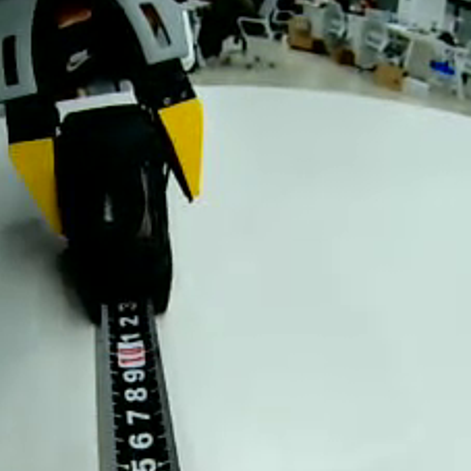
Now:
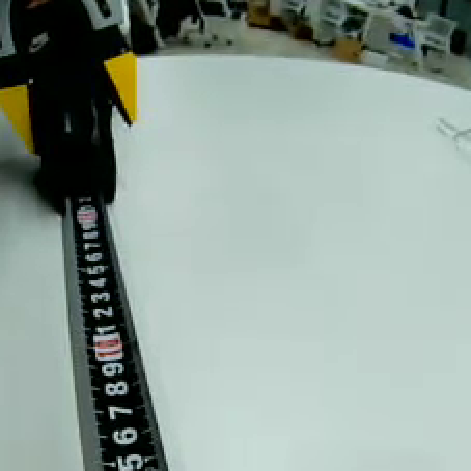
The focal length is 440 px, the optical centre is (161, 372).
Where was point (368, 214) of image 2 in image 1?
out of view
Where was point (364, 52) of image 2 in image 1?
[405, 80]
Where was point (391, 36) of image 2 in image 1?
[431, 63]
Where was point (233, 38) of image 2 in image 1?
[275, 61]
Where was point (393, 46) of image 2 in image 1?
[433, 73]
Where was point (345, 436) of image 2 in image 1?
out of view
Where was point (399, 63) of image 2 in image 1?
[439, 91]
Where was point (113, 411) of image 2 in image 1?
moved
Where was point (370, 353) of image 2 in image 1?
out of view
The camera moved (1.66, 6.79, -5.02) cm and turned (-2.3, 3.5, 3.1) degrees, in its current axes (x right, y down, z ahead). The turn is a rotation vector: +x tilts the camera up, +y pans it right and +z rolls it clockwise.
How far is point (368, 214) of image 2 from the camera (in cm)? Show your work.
In image 1: out of view, so can't triangulate
Depth by eye ≈ 22.9 cm
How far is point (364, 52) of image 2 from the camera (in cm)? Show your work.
In image 1: (405, 80)
Lens distortion: too large to triangulate
Depth by eye ≈ 277.0 cm
